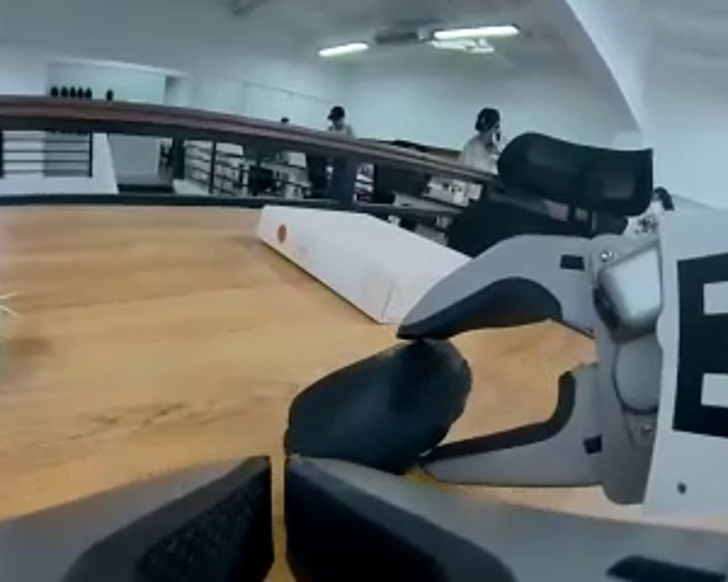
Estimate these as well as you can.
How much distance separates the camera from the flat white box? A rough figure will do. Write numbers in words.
four hundred sixty-one millimetres
